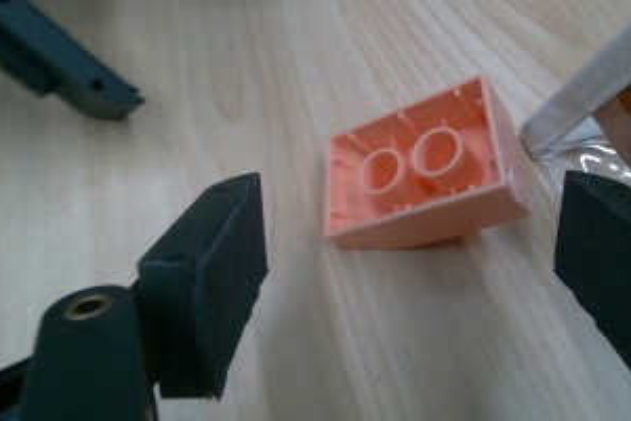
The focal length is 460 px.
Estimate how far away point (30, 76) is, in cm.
11.5
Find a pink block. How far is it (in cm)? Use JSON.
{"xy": [423, 167], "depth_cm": 11.5}
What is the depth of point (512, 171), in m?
0.106
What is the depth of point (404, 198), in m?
0.116
